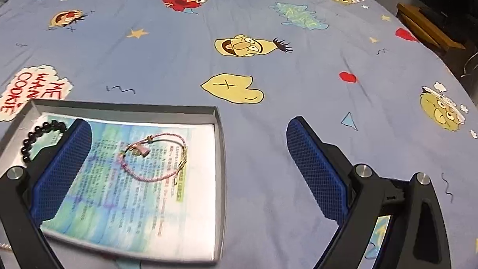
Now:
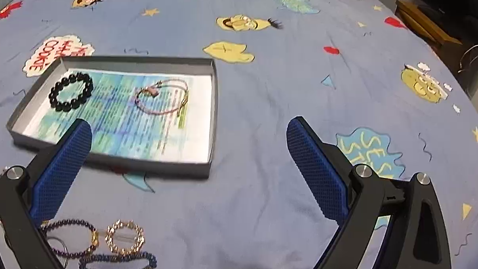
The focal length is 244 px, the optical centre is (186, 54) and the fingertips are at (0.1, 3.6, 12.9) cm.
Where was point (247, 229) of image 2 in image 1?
out of view
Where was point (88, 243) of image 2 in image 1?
out of view
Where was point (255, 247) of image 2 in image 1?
out of view
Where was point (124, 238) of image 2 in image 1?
out of view
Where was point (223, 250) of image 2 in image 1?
out of view
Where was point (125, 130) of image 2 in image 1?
[112, 202]
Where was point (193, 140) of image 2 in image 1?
[196, 217]
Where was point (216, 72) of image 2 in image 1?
[219, 122]
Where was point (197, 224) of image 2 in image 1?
out of view
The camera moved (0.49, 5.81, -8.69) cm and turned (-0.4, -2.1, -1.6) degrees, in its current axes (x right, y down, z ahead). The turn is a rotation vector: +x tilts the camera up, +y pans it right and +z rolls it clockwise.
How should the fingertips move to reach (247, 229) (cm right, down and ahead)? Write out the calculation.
Same point in image 1: out of view, so can't triangulate
Estimated depth ~ 19.2 cm
Right of the camera ~ 6.1 cm
Down from the camera ~ 17.6 cm
From the fingertips = (right, down, depth) - fingertips = (6.1, 17.6, 19.2) - (0.1, 3.6, 12.9) = (6.0, 14.0, 6.3) cm
If I closed now, would that point be between the fingertips? no
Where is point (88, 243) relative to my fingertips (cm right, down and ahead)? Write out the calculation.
Same point in image 1: out of view, so can't triangulate
Estimated depth ~ 17.9 cm
Right of the camera ~ -10.1 cm
Down from the camera ~ 19.4 cm
From the fingertips = (right, down, depth) - fingertips = (-10.1, 19.4, 17.9) - (0.1, 3.6, 12.9) = (-10.2, 15.8, 5.0) cm
If I closed now, would that point be between the fingertips? no
